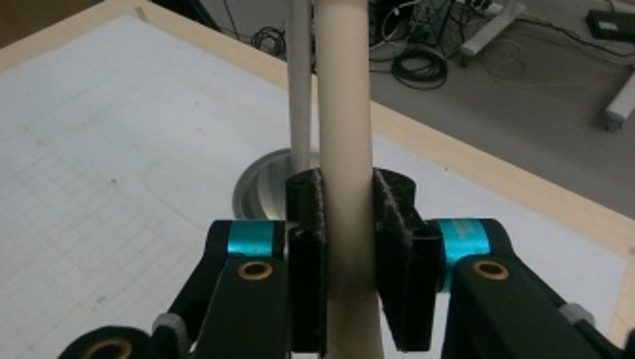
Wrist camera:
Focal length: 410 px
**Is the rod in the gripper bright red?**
No, the rod in the gripper is a pale beige colour.

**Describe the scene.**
A black gripper with shiny blue bands holds a pale, rod-shaped object upright over a white-covered table with a light wooden edge. A round metal bowl sits on the table behind it, with a grey rod in front of the bowl. Beyond the table, black cables lie on a grey floor.

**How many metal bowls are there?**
There is one metal bowl.

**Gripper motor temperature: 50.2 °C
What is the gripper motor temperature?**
50.2 °C

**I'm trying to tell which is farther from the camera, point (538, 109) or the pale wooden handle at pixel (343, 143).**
Point (538, 109)

